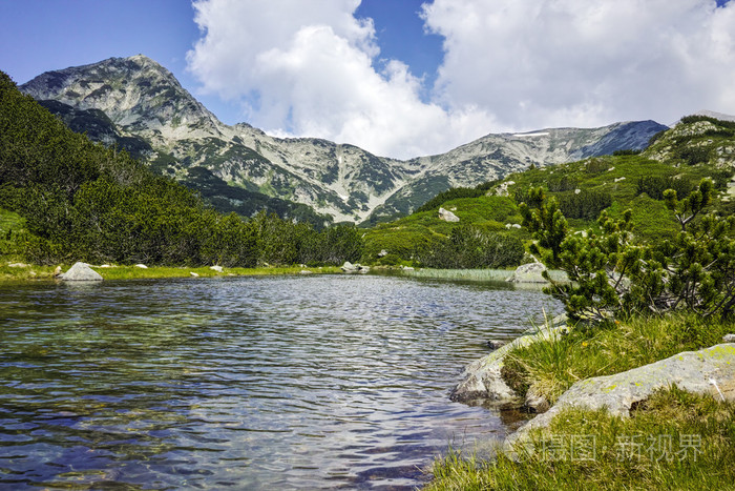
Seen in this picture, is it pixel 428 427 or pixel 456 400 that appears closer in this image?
pixel 428 427

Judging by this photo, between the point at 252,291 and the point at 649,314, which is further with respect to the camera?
the point at 252,291

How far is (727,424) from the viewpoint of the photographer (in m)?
5.85

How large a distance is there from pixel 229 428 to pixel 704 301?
1403 cm

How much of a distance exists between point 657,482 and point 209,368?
13.4 metres

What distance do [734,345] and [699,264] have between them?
13.3ft

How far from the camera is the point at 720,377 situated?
768cm

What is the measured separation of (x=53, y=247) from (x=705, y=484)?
249 ft

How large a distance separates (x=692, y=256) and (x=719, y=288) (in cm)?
125

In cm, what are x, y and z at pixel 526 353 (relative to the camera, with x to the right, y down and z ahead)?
(513, 349, 1268)

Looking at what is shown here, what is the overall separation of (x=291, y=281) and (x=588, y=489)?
6898 centimetres

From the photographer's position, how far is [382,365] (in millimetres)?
15930

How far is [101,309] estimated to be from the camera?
27.6 meters

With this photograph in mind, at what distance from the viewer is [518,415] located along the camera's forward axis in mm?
10648

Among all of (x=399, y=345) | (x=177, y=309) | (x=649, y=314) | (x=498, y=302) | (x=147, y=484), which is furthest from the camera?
(x=498, y=302)

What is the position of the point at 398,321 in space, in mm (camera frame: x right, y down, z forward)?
(2233, 5451, 28328)

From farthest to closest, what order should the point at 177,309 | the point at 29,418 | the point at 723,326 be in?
the point at 177,309 > the point at 723,326 > the point at 29,418

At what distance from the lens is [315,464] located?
25.1 ft

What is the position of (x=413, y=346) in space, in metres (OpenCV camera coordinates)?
(2.32, 5.12, 19.95)

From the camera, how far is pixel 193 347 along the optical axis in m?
17.8

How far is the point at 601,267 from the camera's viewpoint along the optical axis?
519 inches

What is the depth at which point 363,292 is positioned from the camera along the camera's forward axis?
171 ft

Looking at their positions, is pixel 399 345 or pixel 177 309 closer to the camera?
pixel 399 345
